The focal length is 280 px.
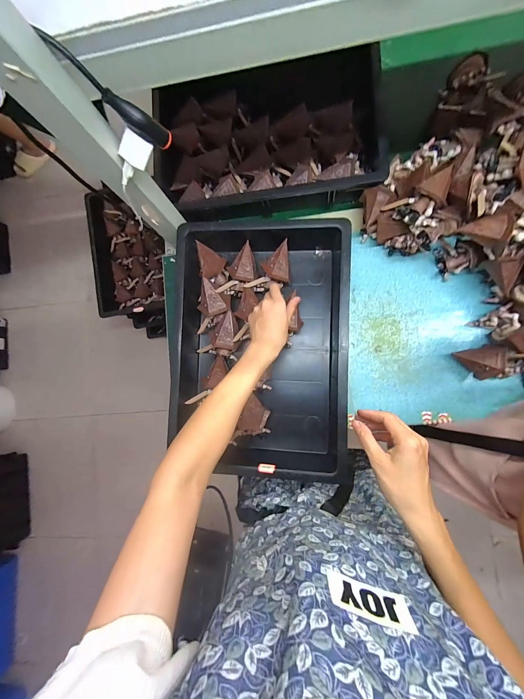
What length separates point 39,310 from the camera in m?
1.432

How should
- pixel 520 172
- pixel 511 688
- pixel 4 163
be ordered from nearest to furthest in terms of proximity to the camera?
pixel 511 688 < pixel 520 172 < pixel 4 163

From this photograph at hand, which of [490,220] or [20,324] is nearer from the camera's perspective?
[490,220]

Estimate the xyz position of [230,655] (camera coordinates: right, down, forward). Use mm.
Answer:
(-21, 205, 186)

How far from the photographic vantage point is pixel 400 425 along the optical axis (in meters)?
0.334

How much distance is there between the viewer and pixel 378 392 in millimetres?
546

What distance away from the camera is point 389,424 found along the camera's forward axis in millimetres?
342

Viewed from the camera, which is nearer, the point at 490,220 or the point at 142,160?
the point at 142,160

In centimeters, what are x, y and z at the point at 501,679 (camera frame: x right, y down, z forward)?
(17.1, 23.5, 19.8)

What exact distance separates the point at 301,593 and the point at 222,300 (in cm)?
44.0

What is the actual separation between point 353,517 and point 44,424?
1590 mm

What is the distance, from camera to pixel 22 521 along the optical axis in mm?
1263

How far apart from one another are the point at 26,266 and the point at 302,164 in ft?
5.031

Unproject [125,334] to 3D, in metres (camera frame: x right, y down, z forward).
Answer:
(-0.739, -0.078, 1.499)

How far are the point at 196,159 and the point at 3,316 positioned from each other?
4.583ft

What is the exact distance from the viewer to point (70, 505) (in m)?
1.368

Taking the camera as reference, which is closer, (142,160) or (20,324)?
(142,160)

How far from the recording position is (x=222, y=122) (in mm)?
581

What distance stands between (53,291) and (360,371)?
1609mm

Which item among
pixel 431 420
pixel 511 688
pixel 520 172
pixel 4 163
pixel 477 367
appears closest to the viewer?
pixel 511 688

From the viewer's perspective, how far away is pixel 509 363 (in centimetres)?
48.1

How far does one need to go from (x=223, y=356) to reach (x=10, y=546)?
4.845 ft

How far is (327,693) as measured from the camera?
151 millimetres
